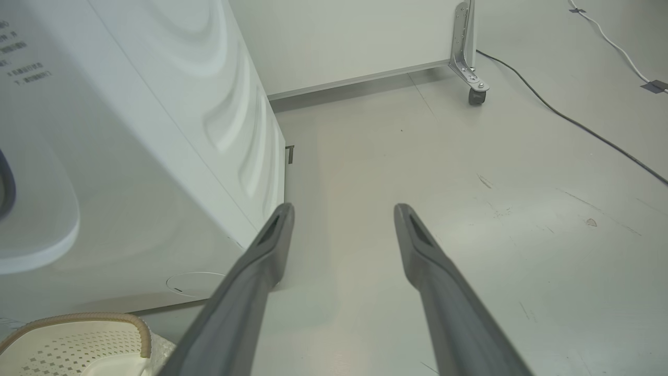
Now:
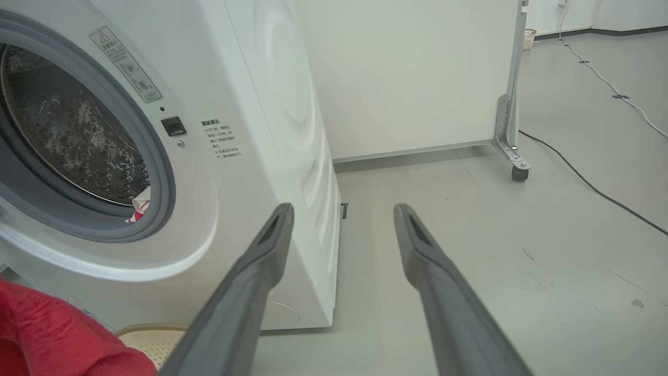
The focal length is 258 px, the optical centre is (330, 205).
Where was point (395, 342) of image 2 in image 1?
[349, 293]
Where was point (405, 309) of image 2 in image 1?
[359, 256]
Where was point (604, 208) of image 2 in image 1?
[561, 129]
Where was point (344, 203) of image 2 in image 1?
[289, 146]
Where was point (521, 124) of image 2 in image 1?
[479, 43]
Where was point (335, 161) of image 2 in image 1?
[272, 97]
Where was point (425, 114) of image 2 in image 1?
[372, 29]
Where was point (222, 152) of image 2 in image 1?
[19, 73]
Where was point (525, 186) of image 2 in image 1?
[482, 110]
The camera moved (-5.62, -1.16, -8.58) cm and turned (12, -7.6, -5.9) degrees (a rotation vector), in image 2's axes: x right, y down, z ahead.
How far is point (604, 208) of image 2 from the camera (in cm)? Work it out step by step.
Match in image 1: (561, 129)
Lens distortion: too large to triangulate
Estimated depth: about 65.5 cm
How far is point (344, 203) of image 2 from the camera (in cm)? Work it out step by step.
Match in image 1: (289, 146)
Lens distortion: small
With the camera's turn undone = (289, 146) rotated by (-12, 7.6, 5.9) degrees = (328, 199)
Parallax in x = 328 - 344 = -16 px
Pixels from centre = 328 - 330 = -2 px
Depth = (focal length * move right - pixels from centre * move ahead) / parallax = (258 * (-5.62) - (-2) * (-8.58)) / (-16) = (-1449.96 - 17.16) / (-16) = -1467.12 / (-16) = 91.7 cm
